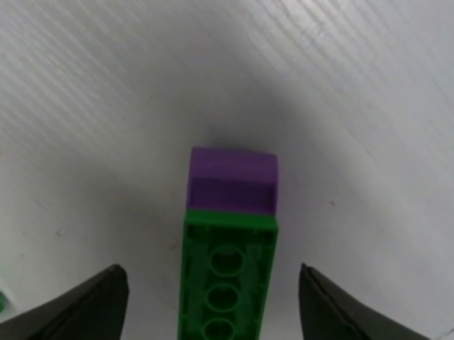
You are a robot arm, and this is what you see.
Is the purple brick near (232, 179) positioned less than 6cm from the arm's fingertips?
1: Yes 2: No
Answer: 1: Yes
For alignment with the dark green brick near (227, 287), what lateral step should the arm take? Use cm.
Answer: Right 0.5cm.
